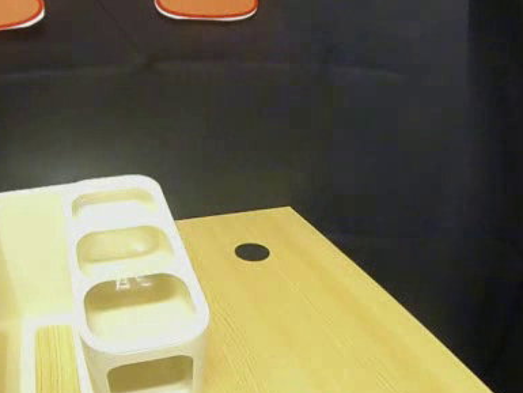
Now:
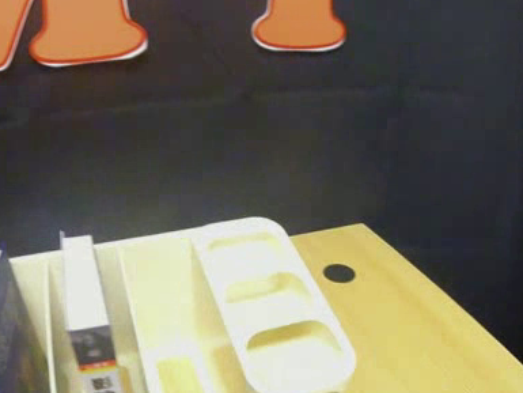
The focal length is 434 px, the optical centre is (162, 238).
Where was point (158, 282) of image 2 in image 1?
[33, 239]
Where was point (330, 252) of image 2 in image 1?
[247, 231]
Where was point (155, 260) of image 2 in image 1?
[28, 215]
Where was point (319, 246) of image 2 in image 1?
[236, 226]
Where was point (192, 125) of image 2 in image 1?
[92, 94]
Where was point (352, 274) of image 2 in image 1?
[266, 253]
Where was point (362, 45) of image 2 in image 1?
[277, 17]
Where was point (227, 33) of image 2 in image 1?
[130, 3]
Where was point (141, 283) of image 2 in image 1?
[16, 239]
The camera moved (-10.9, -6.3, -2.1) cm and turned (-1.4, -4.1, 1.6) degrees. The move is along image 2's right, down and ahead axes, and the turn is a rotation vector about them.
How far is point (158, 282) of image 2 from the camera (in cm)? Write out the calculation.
Match in image 1: (33, 239)
Lens distortion: too large to triangulate
Depth by eye ≈ 51.2 cm
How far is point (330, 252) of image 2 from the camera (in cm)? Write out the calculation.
Match in image 1: (247, 231)
Lens distortion: too large to triangulate
Depth by eye ≈ 73.8 cm
